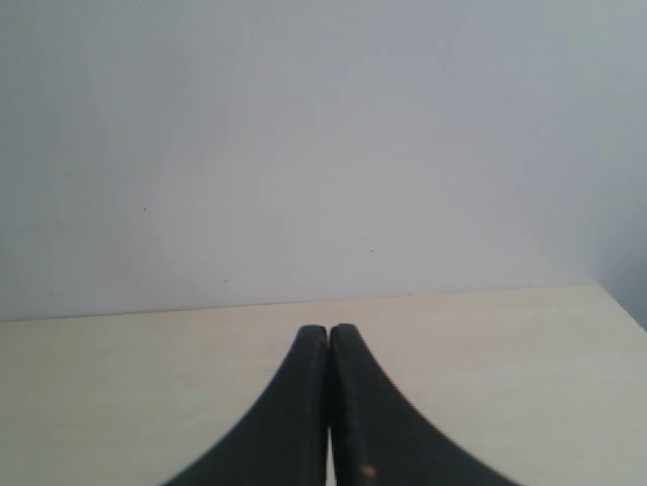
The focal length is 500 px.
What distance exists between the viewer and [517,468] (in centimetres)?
47.4

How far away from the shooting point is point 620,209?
2.203ft

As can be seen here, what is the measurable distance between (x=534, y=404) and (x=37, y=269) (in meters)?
0.659

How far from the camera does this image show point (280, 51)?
56.1 centimetres

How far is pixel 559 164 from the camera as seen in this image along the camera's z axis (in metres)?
0.638

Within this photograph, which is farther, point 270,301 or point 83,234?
point 270,301

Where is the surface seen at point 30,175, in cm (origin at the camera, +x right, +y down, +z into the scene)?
(-36.6, -6.0, 63.3)

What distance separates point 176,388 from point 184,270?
17.6 centimetres

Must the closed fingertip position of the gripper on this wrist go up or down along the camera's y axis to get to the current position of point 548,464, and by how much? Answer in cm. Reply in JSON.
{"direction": "down", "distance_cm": 19.4}

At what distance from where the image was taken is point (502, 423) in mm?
520

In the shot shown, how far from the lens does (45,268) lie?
0.703 m

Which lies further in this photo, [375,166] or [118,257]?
[118,257]

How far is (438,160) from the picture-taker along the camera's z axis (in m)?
0.631

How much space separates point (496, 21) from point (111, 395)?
1.989 ft

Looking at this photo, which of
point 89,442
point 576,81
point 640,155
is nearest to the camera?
point 89,442

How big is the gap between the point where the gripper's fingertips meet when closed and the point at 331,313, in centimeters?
59.3

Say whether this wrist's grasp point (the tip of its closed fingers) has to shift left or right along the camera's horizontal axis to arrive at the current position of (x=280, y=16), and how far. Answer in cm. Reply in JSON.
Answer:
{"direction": "left", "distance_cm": 4.6}

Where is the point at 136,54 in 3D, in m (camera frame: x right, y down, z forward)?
(-0.207, -0.189, 0.561)

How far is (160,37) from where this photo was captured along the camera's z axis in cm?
55.2

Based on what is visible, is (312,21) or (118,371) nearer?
(312,21)

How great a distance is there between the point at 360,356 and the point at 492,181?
0.595 meters

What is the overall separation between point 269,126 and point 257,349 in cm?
28.4

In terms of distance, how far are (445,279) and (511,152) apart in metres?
0.205

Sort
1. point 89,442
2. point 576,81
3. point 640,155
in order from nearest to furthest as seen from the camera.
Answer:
1. point 89,442
2. point 576,81
3. point 640,155

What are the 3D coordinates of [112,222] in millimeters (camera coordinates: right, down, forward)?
(-279, -1, 669)

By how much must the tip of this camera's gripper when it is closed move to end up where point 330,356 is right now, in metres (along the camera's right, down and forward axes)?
(0.000, -0.007, -0.021)

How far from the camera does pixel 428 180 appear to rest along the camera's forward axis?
2.117 feet
